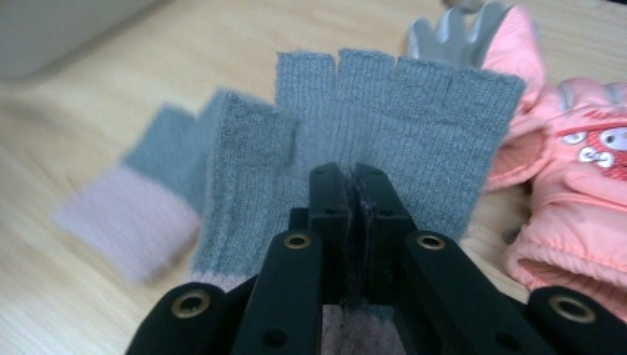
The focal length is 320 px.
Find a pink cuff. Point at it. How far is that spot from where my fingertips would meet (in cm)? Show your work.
Where the fingertips would meet: at (338, 196), depth ≈ 11.2 cm
Pink cuff: at (124, 215), depth ≈ 19.1 cm
Ahead = object depth − fingertip depth = 19.1 − 11.2 = 7.9 cm
Right of the fingertips ≈ -12.1 cm
Down from the fingertips ≈ 1.6 cm
Distance = √(ahead² + right² + down²) = √(7.9² + (-12.1)² + 1.6²) = 14.5 cm
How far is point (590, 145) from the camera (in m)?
0.199
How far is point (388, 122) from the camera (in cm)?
11.2
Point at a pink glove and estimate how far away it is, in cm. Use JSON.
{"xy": [567, 252], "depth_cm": 14.9}
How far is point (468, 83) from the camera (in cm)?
10.6
